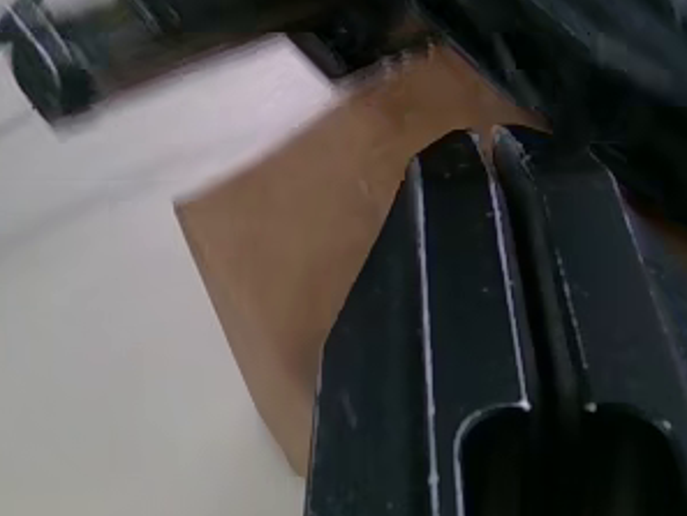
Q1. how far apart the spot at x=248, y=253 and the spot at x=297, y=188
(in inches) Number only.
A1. 0.4

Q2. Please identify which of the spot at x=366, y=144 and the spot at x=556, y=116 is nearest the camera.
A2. spot at x=556, y=116

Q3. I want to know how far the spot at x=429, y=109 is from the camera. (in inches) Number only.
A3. 5.0

